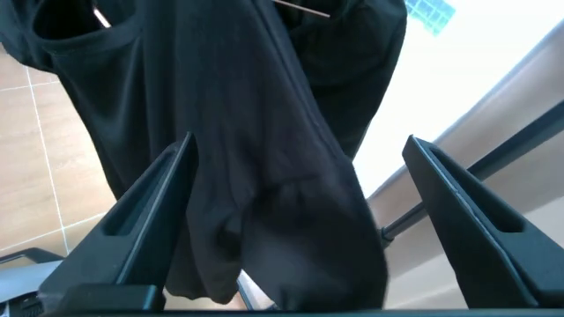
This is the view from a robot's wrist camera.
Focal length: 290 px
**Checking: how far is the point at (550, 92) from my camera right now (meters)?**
0.371

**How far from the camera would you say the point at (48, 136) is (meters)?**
1.190

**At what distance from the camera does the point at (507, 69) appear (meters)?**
0.401

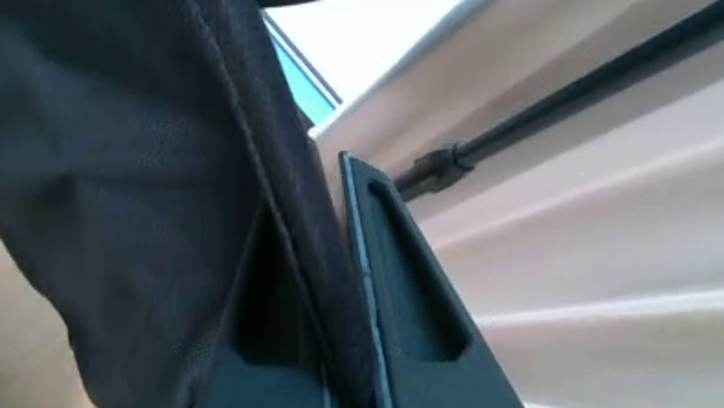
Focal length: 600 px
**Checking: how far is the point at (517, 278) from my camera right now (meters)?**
0.913

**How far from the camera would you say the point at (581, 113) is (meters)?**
0.358

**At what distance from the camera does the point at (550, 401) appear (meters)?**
1.058

